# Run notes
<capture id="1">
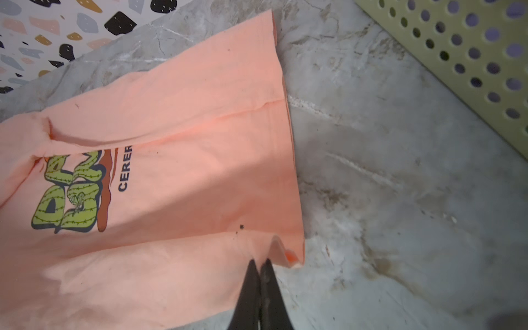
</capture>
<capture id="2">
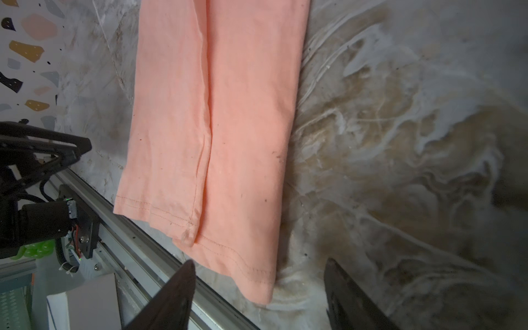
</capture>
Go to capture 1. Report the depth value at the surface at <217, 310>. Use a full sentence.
Looking through the camera, the surface at <217, 310> is about 16.5 cm away.
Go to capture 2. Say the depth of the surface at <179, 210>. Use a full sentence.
In camera coordinates, the surface at <179, 210> has a depth of 17.8 cm.
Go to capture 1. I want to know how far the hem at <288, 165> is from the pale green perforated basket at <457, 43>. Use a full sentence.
The direct distance between the hem at <288, 165> and the pale green perforated basket at <457, 43> works out to 15.4 cm.
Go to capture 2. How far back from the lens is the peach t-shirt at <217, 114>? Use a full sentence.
Seen from the camera, the peach t-shirt at <217, 114> lies at a depth of 16.1 cm.
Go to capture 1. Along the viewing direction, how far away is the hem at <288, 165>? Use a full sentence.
The hem at <288, 165> lies at roughly 19.2 cm from the camera.
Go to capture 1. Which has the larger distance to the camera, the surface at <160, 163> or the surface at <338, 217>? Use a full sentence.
Depth comparison of the surface at <160, 163> and the surface at <338, 217>: the farther is the surface at <160, 163>.
